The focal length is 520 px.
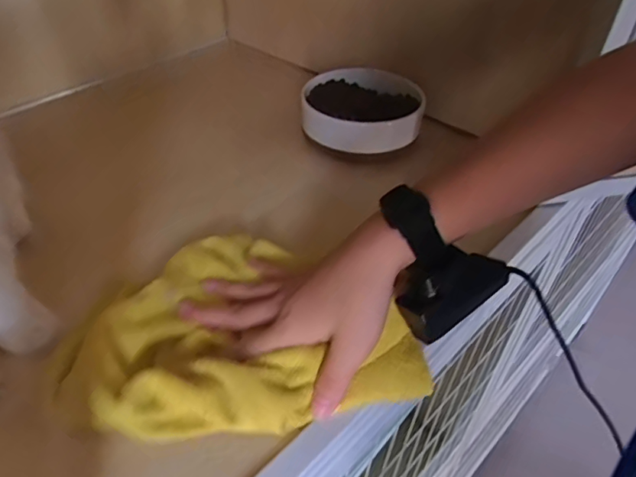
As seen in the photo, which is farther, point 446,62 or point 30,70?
point 30,70

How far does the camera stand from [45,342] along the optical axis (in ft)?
1.191

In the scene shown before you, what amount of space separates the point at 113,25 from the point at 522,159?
0.587 m

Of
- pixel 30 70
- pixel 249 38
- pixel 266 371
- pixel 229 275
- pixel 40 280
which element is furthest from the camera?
pixel 249 38

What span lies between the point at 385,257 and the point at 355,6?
0.452m

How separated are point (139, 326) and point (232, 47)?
583mm

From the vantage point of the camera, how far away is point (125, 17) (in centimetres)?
67.3

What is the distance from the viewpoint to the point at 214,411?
12.44 inches

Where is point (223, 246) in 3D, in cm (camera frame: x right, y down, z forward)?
(-8.0, 0.7, 43.0)

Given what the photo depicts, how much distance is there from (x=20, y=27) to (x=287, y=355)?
61.6 centimetres

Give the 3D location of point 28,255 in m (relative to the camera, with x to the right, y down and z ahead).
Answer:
(-0.268, 0.016, 0.458)

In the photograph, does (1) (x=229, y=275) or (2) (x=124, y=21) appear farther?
(2) (x=124, y=21)

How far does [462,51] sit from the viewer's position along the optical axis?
0.596 meters

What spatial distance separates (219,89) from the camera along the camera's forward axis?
0.875m

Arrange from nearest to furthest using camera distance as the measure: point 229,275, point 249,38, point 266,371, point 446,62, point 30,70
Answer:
point 266,371, point 229,275, point 446,62, point 30,70, point 249,38

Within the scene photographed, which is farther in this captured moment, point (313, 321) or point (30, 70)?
point (30, 70)

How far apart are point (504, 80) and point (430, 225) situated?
1.254 feet

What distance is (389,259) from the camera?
12.77 inches

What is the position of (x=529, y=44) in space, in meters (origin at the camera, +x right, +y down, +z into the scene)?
(0.209, -0.192, 0.529)

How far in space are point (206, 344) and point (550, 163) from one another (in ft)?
0.825

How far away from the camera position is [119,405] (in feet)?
1.006

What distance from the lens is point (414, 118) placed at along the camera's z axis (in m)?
0.563

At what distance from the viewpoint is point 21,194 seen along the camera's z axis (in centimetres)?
45.9
